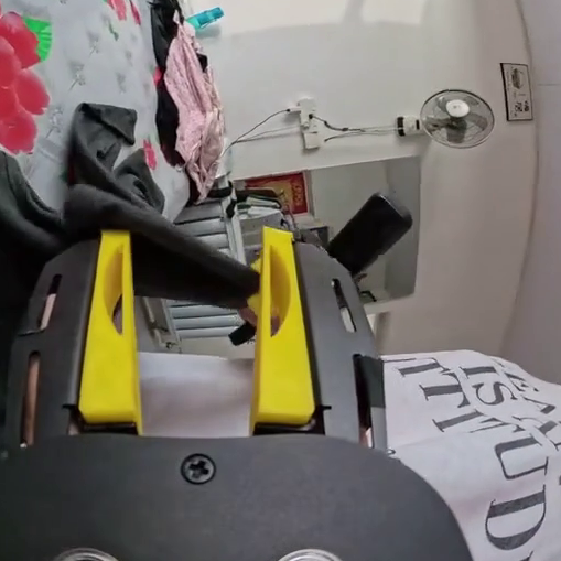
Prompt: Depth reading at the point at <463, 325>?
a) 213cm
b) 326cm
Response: b

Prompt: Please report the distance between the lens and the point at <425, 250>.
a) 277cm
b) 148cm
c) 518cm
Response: a

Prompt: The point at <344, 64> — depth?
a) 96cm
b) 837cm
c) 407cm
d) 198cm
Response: d

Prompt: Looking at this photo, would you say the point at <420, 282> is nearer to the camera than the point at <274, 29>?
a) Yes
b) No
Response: b

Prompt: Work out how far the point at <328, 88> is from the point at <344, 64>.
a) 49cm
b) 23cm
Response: b

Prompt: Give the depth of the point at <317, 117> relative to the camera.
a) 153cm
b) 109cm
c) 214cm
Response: c

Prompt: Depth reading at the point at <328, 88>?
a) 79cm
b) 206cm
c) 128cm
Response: b

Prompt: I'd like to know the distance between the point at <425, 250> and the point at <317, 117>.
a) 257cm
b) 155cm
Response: b

